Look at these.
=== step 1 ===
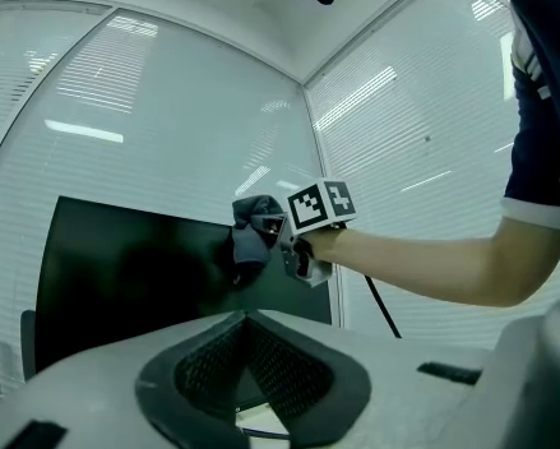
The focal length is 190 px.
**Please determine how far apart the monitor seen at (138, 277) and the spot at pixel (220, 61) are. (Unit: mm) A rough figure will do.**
1074 millimeters

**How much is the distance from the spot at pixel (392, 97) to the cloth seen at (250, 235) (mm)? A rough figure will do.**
927 millimeters

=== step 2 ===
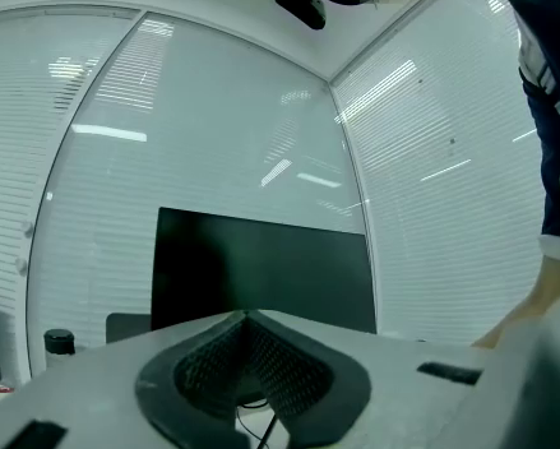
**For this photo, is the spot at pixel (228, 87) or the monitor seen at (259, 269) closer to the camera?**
the monitor seen at (259, 269)

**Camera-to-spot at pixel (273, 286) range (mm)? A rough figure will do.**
399 millimeters

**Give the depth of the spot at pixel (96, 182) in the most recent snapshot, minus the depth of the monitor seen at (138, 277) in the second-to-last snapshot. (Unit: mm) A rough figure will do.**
122 millimeters

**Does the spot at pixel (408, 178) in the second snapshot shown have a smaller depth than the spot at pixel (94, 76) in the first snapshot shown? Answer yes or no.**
no

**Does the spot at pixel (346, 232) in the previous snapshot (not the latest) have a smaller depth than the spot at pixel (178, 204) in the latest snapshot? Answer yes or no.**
yes

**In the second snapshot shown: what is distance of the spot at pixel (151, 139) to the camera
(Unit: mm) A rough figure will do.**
483 millimeters

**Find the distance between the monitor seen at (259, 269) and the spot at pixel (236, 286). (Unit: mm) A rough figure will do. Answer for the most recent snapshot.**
60 millimeters

